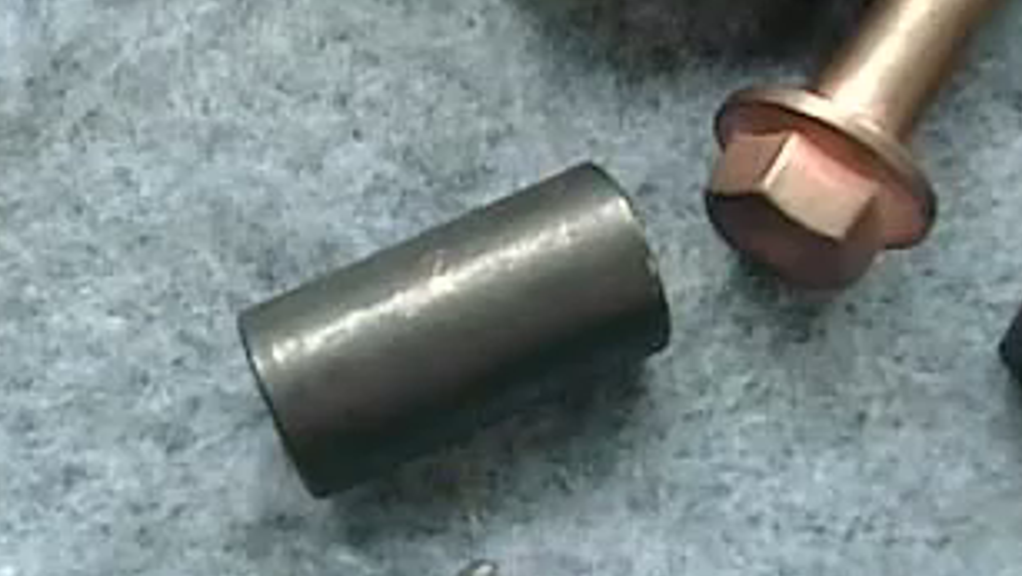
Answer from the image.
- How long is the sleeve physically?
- About 1.3 inches
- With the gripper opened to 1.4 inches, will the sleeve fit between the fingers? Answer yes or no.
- Yes
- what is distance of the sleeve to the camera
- About 4.9 inches
